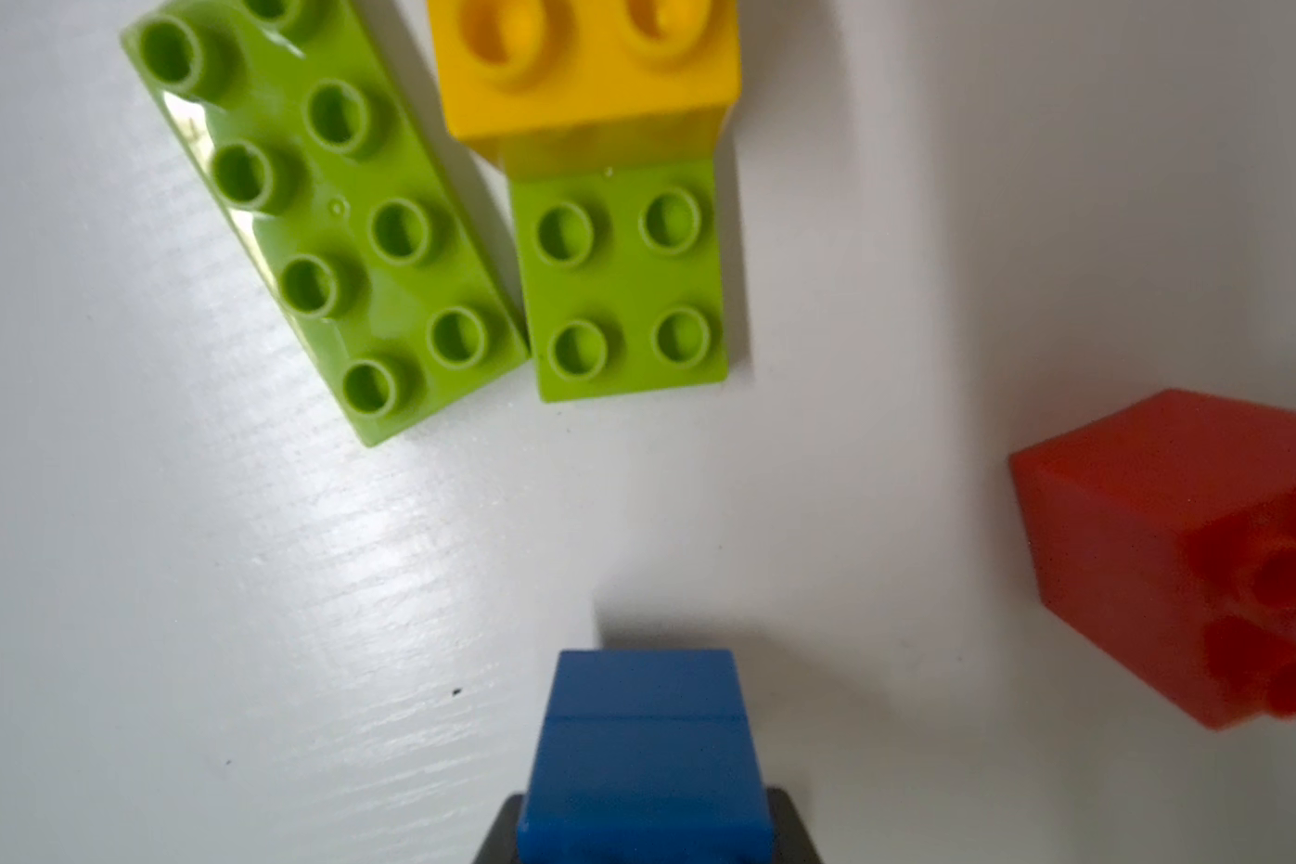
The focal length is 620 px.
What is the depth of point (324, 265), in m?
0.093
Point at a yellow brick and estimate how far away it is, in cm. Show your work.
Pixel: (583, 30)
Edges: (436, 56), (738, 56)
Size in pixels = 738 - 436 = 302 px
Actual size: about 3.3 cm
Distance from the camera = focal length * actual size / size in pixels = 620 * 3.3 / 302 = 6.8 cm
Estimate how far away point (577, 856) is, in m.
0.072
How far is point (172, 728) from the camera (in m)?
0.125
